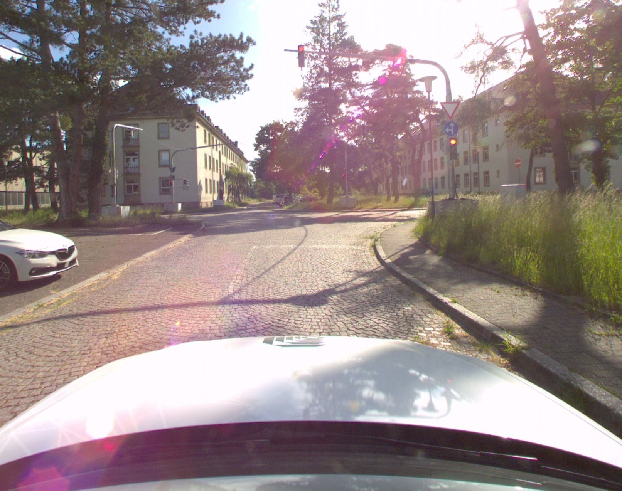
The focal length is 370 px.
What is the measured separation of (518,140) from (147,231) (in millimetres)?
16297

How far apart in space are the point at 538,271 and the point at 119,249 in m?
10.8

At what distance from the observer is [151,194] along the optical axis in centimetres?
4587

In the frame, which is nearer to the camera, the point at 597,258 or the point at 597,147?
the point at 597,258

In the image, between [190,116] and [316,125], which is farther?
[316,125]

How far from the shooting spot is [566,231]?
599 centimetres

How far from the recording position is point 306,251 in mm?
10192

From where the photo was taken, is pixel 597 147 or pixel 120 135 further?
pixel 120 135

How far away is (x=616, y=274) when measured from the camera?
495 cm

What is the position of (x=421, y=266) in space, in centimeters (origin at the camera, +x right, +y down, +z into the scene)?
(213, 38, 757)

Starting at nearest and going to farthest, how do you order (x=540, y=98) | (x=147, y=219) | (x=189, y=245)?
1. (x=189, y=245)
2. (x=540, y=98)
3. (x=147, y=219)

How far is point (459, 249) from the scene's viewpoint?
794cm

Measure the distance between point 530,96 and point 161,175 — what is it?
41.5 m

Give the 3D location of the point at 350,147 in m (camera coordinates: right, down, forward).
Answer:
(3.99, -10.04, 38.14)

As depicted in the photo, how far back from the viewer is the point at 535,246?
6393 millimetres

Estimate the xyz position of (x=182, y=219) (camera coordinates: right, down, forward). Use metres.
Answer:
(-6.97, -1.41, 19.69)

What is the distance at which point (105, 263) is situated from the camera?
908 centimetres

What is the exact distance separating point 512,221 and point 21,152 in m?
43.7

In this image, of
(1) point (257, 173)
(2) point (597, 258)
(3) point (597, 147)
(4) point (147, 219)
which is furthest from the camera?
(1) point (257, 173)

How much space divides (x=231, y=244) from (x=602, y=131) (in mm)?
21770

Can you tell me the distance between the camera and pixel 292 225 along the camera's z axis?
1886 centimetres

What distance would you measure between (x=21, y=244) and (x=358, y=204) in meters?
38.2

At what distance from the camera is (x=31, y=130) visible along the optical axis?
14941 mm
